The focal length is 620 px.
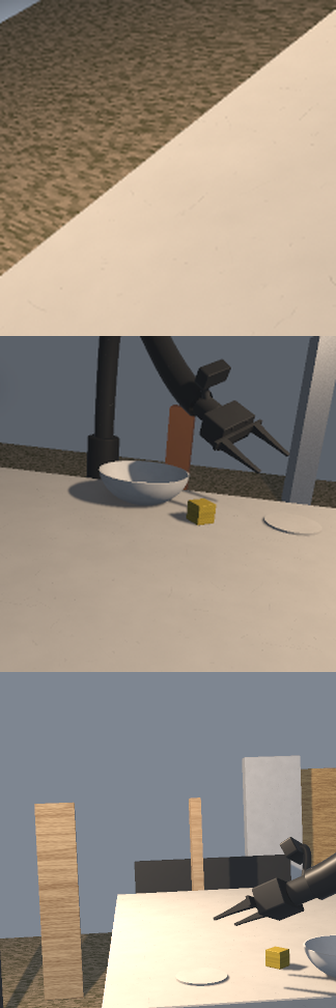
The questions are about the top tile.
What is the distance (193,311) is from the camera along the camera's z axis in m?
0.304

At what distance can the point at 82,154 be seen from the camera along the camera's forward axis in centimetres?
256.4

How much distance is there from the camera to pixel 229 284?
313 millimetres

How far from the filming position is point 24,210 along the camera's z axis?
2304 mm
